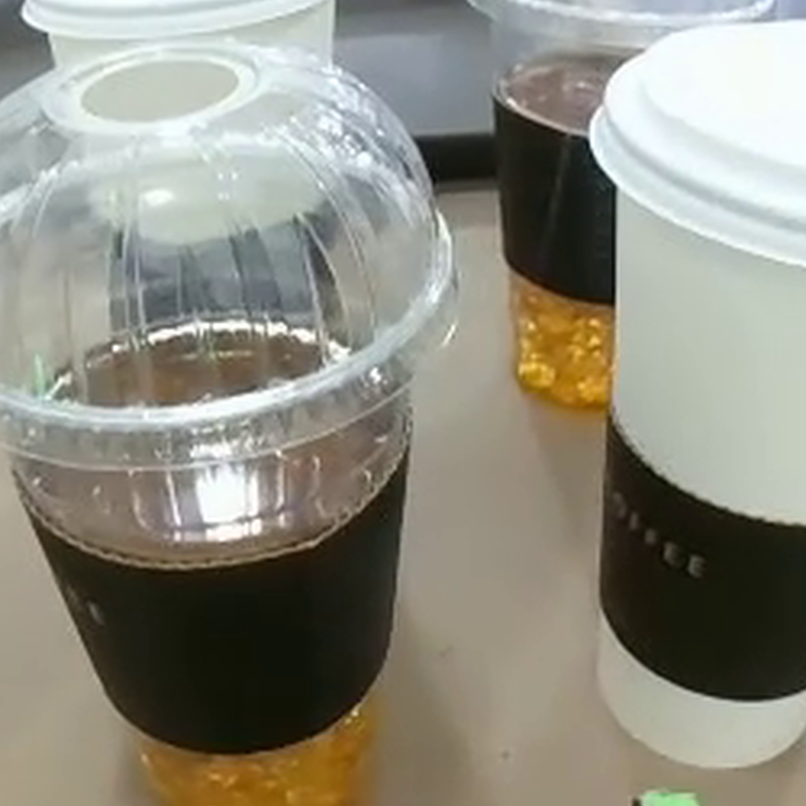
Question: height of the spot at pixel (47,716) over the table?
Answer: Its height is 0 mm.

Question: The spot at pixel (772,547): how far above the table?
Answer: It's 83 mm up.

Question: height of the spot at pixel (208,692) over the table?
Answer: It's 73 mm up.

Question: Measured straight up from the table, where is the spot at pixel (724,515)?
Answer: Its height is 89 mm.

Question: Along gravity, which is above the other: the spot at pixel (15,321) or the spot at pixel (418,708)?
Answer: The spot at pixel (15,321) is higher.

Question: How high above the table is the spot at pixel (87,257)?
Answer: It's 162 mm up.

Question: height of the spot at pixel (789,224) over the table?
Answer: It's 157 mm up.

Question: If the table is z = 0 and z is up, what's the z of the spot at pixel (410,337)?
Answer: Its height is 145 mm.

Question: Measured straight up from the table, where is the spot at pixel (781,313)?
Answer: Its height is 139 mm.

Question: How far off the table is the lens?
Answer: The camera is at 242 mm.

